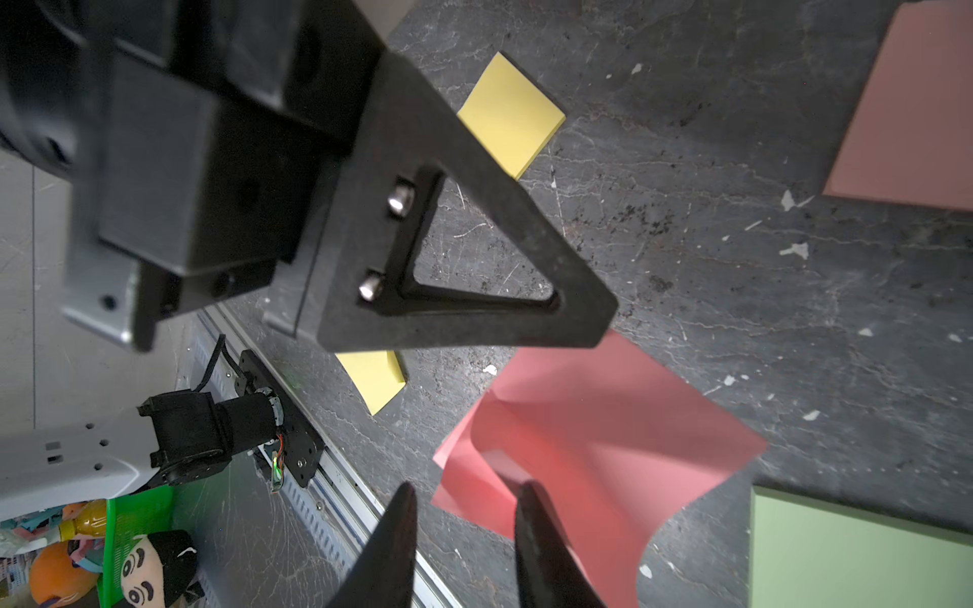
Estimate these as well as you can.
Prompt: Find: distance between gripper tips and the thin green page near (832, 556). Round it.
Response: 21 cm

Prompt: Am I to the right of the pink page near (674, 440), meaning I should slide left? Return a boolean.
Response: false

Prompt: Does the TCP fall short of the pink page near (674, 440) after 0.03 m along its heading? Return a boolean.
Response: false

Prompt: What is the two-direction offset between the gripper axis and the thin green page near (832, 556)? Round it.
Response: 18 cm right and 9 cm down

